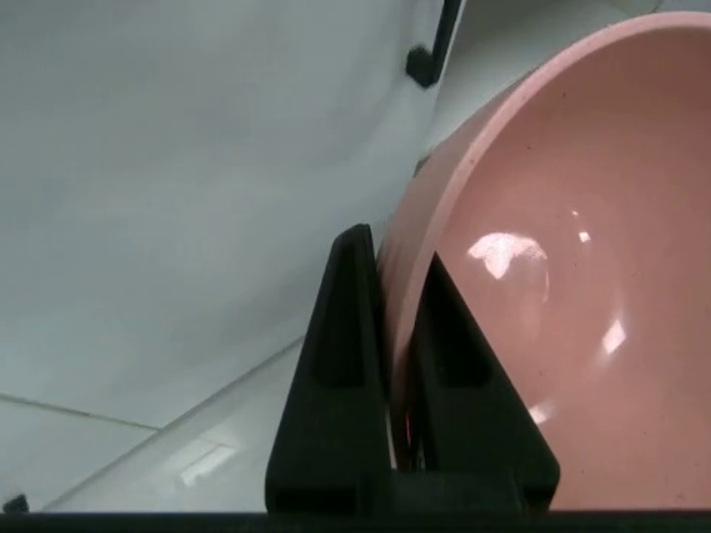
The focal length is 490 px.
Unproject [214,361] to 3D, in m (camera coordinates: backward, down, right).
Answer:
(-0.510, 0.100, -0.150)

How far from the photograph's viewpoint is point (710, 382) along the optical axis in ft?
0.515

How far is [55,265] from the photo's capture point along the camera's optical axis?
253 mm

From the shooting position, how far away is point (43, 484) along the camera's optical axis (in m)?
0.482

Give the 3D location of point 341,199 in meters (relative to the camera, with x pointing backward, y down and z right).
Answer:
(-0.400, -0.055, -0.012)

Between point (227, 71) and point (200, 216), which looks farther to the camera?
point (200, 216)

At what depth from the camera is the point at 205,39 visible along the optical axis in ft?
0.672

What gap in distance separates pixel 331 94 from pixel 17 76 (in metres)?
0.161

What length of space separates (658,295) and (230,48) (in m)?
0.197

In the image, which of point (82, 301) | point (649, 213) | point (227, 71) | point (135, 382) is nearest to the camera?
point (649, 213)

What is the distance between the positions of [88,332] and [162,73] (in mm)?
197

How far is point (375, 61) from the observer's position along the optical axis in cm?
28.9

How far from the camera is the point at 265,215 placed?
34.5cm

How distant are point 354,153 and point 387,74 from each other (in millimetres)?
65

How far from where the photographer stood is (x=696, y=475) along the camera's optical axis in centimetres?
14.9

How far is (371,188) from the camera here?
16.49 inches

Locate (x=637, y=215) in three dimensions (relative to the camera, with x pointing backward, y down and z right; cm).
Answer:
(-16.0, -1.7, 9.2)

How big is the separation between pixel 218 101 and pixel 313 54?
0.183 feet

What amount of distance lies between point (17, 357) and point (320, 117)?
0.783ft

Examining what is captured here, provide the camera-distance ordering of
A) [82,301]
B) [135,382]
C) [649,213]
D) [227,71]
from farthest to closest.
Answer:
[135,382] > [82,301] > [227,71] > [649,213]

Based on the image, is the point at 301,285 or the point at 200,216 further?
the point at 301,285

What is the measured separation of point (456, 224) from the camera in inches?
5.99
